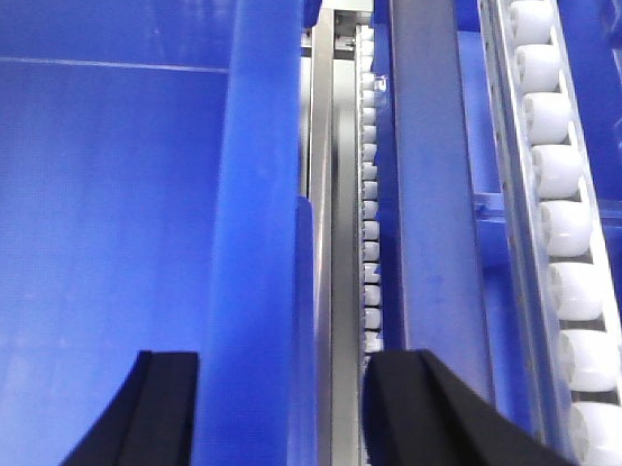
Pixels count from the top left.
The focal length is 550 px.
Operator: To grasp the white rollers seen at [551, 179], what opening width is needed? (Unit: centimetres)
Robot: 2.5 centimetres
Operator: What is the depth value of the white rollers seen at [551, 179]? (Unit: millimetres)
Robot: 303 millimetres
